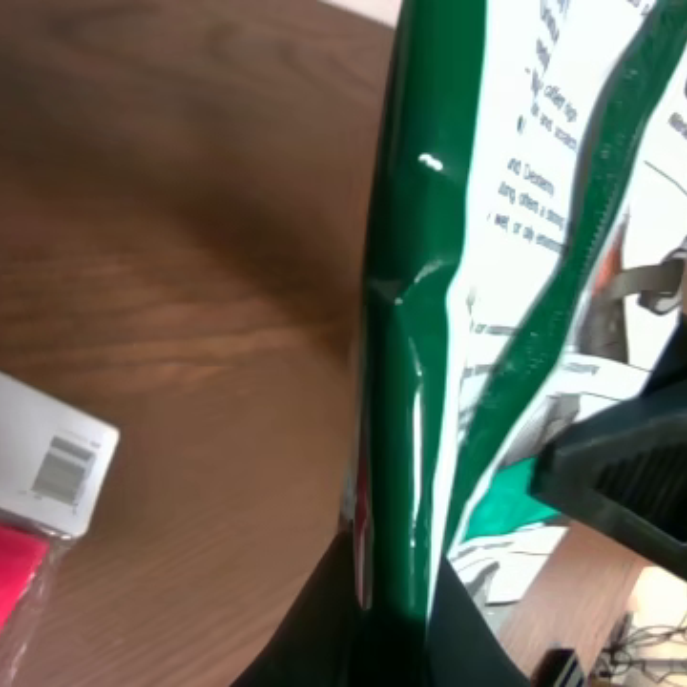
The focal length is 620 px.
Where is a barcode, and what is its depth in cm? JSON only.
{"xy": [69, 458], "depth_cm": 33.7}
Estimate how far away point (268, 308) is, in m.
0.491
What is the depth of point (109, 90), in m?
0.456
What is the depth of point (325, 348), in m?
0.520
